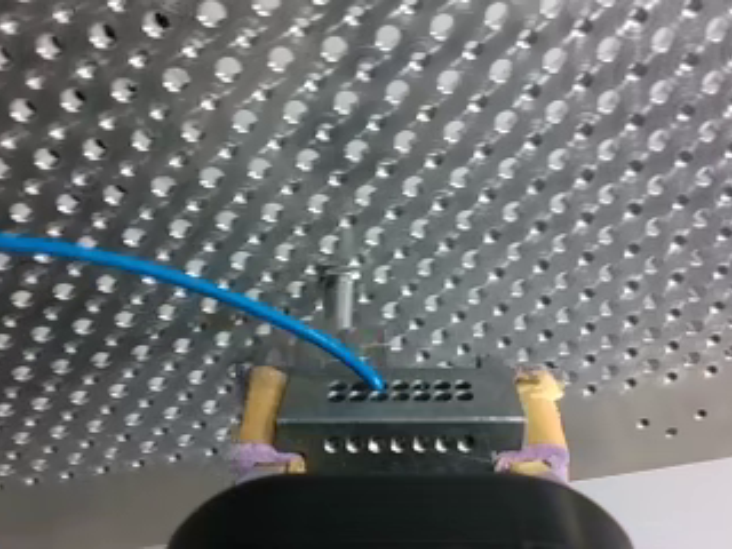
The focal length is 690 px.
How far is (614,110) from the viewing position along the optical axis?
270 millimetres

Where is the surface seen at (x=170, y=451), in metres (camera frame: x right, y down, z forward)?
(-0.102, 0.093, 0.363)

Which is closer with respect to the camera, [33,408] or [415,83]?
[415,83]

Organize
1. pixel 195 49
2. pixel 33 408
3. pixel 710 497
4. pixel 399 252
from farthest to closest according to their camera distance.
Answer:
pixel 710 497 → pixel 33 408 → pixel 399 252 → pixel 195 49

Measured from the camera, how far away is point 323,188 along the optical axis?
0.284 metres

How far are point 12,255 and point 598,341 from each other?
0.268 meters

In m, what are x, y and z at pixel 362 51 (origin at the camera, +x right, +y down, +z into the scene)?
(-0.001, -0.082, 0.255)

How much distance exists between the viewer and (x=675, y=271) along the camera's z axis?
310 millimetres

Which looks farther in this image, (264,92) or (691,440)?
(691,440)

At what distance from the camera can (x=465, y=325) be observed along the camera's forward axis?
1.051ft

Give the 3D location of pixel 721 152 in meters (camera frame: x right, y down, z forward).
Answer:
(0.144, -0.050, 0.276)

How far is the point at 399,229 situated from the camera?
0.967ft

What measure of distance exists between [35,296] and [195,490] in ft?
0.451

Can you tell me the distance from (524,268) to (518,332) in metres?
0.035

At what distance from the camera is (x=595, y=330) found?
32.7 centimetres

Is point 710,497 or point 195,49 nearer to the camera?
point 195,49

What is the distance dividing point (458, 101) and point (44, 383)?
0.778 feet

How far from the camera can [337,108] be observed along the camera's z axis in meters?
0.267

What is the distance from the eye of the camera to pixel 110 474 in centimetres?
37.2

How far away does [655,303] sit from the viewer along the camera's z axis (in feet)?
1.049

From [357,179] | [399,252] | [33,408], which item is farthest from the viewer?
[33,408]

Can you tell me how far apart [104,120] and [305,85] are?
0.259 ft

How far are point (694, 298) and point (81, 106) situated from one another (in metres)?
0.277
